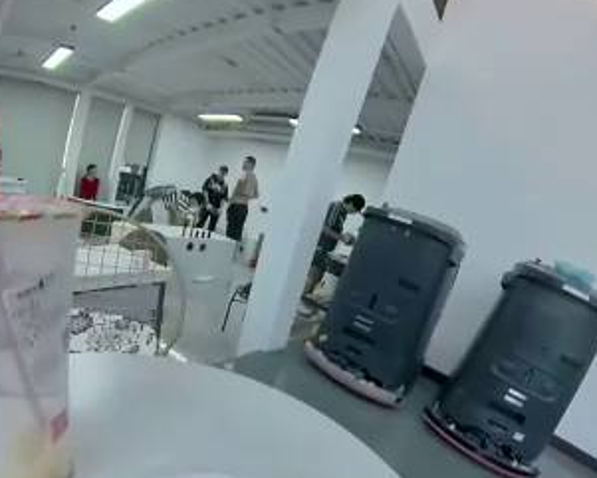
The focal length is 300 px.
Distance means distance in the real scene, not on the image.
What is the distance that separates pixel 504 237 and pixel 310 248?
136.5 centimetres

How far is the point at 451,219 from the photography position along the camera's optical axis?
2.10 m

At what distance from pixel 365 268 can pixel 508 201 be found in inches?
48.05

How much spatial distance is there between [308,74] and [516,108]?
7.797 feet

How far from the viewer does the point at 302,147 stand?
1.72 metres

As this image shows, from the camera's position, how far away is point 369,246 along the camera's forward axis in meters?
1.62

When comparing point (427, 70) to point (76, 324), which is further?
point (427, 70)

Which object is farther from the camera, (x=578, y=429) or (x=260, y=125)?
(x=260, y=125)

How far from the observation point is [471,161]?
2.07 m

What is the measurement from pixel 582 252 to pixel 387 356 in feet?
5.16

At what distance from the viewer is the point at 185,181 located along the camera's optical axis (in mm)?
6204

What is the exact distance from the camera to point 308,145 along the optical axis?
5.590 feet

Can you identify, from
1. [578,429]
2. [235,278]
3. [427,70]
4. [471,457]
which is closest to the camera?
[471,457]

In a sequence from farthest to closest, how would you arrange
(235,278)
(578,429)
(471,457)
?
(235,278) → (578,429) → (471,457)

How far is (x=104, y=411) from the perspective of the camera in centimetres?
21.5

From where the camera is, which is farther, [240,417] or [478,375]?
[478,375]

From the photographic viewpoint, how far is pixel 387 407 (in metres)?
1.46

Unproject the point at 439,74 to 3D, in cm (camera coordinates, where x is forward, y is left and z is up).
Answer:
(224.7, -105.7, 134.5)

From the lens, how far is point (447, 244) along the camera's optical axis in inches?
57.02

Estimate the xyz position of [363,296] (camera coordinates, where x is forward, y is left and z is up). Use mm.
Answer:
(1605, -361, -305)

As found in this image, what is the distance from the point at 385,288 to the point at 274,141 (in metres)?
4.33

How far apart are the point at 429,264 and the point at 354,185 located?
11.844 ft

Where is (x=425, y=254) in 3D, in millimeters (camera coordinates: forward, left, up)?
(1466, -638, -58)
